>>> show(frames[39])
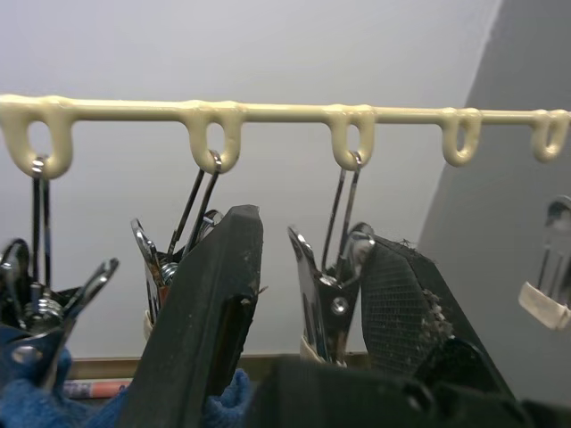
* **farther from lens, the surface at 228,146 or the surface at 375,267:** the surface at 228,146
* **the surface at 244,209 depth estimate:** 9.4 cm
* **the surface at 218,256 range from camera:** 7.1 cm
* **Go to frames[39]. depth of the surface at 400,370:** 7.0 cm
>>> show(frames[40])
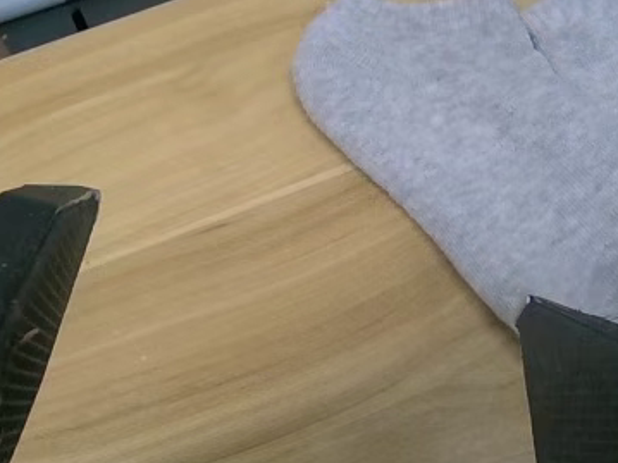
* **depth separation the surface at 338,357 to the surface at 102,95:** 4.7 cm
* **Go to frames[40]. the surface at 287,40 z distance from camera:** 26.2 cm
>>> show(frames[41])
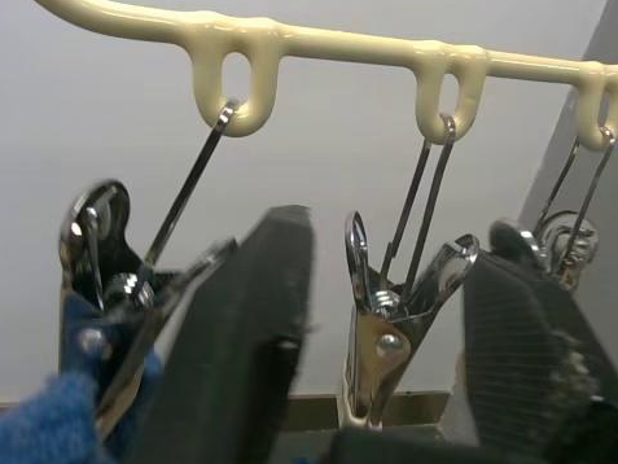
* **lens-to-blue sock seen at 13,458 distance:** 8.2 cm
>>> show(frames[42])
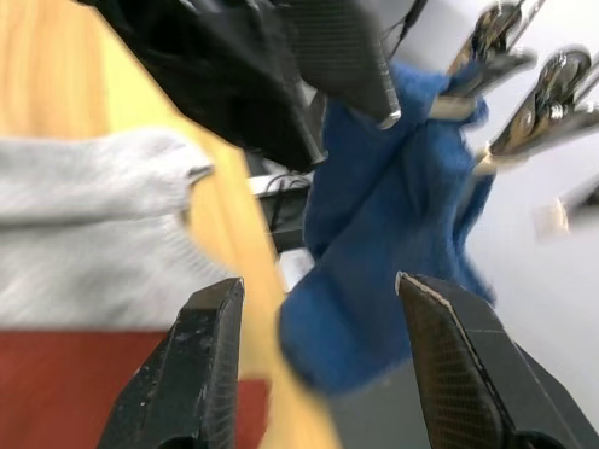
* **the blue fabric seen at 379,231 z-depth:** 25.5 cm
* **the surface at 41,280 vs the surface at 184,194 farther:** the surface at 184,194
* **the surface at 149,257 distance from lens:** 30.9 cm
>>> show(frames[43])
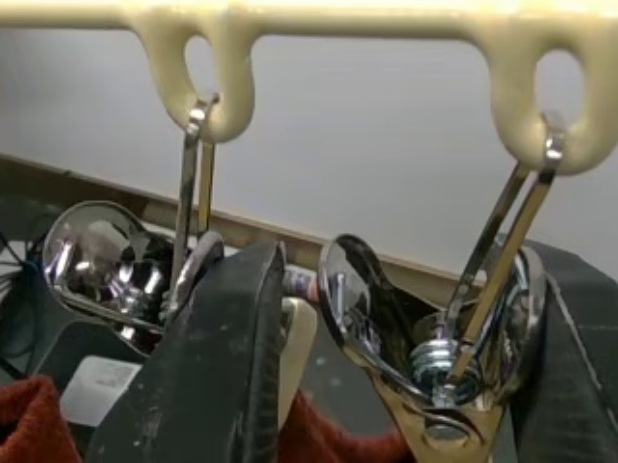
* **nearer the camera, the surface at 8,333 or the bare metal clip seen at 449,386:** the bare metal clip seen at 449,386
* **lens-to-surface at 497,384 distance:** 8.7 cm
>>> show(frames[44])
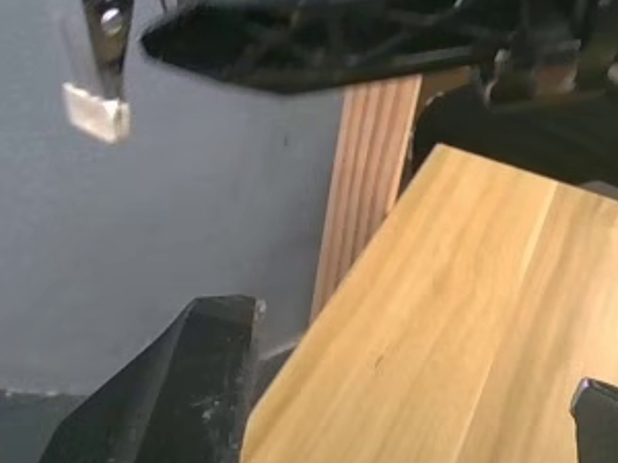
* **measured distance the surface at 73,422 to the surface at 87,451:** 0.5 cm
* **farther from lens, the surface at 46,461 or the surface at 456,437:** the surface at 456,437
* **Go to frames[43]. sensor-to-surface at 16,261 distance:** 117.4 cm
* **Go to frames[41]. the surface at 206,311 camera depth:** 6.8 cm
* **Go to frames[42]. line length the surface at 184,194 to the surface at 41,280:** 11.9 cm
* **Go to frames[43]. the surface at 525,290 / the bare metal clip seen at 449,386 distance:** 1.6 cm
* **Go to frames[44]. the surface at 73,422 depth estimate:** 7.1 cm
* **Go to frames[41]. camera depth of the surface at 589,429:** 6.1 cm
